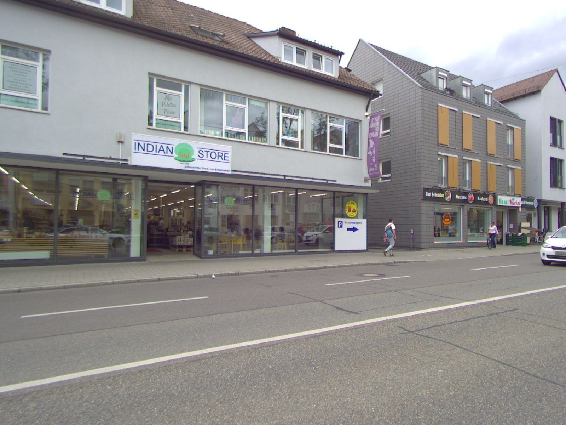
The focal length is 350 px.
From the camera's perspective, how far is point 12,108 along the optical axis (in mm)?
10517

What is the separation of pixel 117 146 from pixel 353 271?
8.85 meters

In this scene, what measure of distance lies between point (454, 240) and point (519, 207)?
26.9 feet

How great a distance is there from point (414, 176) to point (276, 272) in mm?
12995

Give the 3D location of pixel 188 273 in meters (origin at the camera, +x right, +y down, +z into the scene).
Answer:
(-2.66, 1.66, 9.75)

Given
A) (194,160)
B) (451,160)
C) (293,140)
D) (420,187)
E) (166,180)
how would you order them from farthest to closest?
(451,160) → (420,187) → (293,140) → (166,180) → (194,160)

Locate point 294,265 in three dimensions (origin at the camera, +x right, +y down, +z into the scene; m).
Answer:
(0.38, 1.69, 11.61)

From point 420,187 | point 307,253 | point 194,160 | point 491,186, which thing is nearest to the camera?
point 194,160

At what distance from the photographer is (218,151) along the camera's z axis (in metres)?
12.9

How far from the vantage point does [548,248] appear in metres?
13.0

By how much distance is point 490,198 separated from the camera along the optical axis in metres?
23.4

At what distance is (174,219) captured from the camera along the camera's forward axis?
33.5 meters

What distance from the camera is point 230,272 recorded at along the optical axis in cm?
1033

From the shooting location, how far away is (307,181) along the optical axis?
14795 mm

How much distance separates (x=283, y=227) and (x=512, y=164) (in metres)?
17.6

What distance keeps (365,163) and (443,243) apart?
25.2ft

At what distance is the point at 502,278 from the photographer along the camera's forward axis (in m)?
8.88

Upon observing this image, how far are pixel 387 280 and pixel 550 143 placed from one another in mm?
28709

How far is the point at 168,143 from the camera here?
11973 millimetres

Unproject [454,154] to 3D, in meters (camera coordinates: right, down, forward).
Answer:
(10.58, -3.43, 21.58)

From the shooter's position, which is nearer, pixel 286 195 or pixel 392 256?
pixel 392 256

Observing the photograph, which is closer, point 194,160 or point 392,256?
point 194,160

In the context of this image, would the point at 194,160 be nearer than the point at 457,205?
Yes
